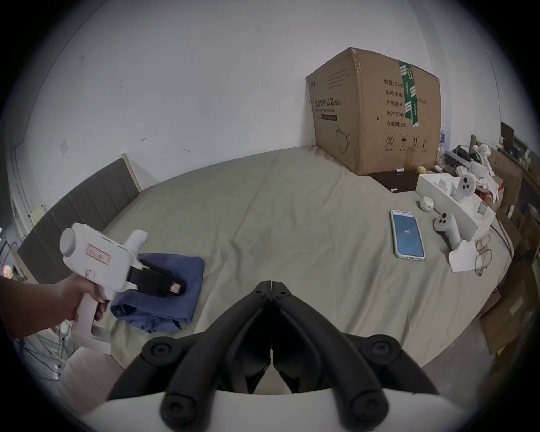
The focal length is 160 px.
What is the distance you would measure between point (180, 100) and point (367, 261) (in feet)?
4.28

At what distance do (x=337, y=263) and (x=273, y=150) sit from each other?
3.092 ft

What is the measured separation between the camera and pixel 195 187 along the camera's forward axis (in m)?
0.76

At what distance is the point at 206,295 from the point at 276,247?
0.18m

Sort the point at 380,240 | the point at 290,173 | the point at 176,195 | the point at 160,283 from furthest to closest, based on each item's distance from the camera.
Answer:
the point at 176,195 → the point at 290,173 → the point at 380,240 → the point at 160,283

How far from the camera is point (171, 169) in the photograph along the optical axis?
108.0 cm

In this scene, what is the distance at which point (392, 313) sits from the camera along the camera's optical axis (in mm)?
173

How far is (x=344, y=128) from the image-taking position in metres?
0.57

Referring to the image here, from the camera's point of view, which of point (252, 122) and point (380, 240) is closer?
point (380, 240)

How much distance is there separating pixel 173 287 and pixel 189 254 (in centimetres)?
13.3

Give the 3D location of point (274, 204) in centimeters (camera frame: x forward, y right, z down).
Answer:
(48.0, 1.3, -3.7)

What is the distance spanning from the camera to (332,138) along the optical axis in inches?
28.91

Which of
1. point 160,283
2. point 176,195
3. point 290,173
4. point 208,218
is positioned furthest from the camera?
point 176,195

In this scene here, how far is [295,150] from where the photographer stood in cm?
97.0

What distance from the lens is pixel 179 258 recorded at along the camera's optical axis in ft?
1.02

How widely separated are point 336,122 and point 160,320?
92.0 cm

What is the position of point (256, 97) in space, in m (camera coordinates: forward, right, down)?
(0.856, -0.085, -0.776)

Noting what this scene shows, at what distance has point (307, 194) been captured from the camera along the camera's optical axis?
1.621 ft

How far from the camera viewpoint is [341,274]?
10.16 inches

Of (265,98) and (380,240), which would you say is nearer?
(380,240)

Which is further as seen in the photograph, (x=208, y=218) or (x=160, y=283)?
(x=208, y=218)

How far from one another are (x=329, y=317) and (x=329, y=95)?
2.800ft

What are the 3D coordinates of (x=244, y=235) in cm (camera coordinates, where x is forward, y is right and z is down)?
(38.6, -6.2, 4.7)
